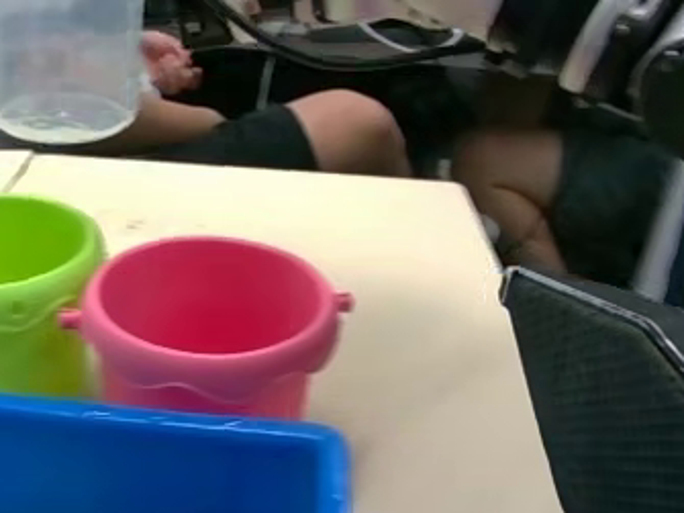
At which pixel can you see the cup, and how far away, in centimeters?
(56, 17), 37.3 centimeters

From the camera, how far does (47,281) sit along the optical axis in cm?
34.2

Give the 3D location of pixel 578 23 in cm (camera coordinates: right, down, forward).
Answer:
(10.4, -10.4, 37.5)

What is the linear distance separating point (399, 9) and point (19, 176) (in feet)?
1.365

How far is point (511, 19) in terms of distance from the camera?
15.27 inches

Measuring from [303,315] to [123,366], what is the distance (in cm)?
9.4

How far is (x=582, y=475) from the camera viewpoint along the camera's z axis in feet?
0.279

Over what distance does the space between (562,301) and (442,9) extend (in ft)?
1.110

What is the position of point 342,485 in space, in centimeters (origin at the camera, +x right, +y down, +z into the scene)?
(-0.1, 7.6, 27.2)

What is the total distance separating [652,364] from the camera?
74 millimetres

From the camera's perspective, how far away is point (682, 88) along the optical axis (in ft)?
1.130

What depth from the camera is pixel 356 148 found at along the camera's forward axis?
95.7cm

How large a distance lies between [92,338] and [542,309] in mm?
264

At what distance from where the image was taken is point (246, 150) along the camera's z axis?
91.7 cm

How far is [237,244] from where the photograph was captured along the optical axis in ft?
1.262
